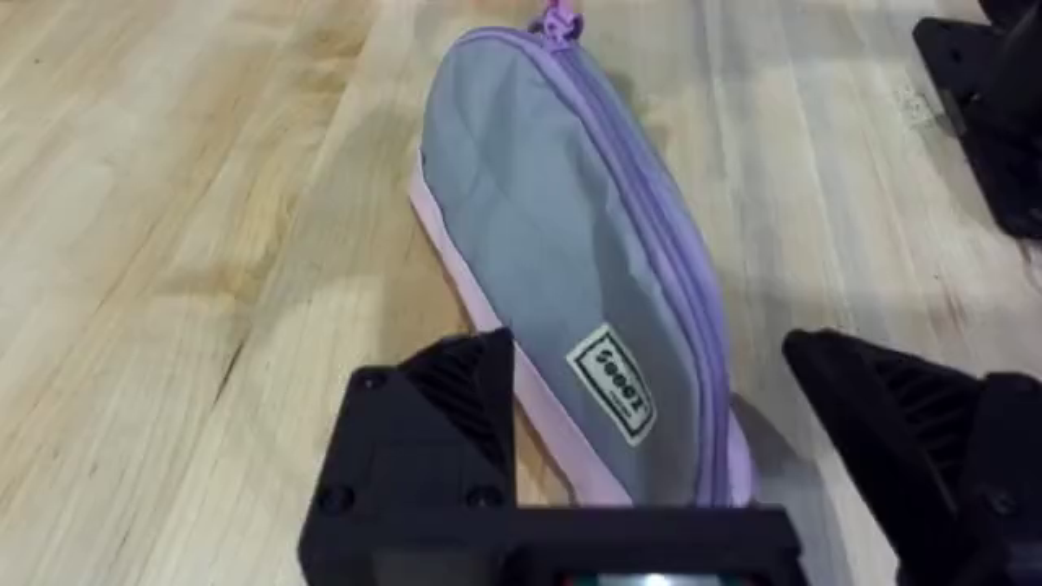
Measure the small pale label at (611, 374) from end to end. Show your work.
Physical span ~ 3.7 cm
Endpoints: (585, 339), (650, 425)
Span in pixels = sqrt((650 - 585)**2 + (425 - 339)**2) = 108 px
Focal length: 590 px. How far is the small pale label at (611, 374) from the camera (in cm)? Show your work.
Depth = focal length * physical span / span in pixels = 590 * 3.7 / 108 = 20.2 cm
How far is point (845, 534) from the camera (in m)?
0.233
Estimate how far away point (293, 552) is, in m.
0.214
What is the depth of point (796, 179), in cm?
34.0
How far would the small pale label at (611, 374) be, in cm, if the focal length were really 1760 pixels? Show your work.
Depth = focal length * physical span / span in pixels = 1760 * 3.7 / 108 = 60.3 cm
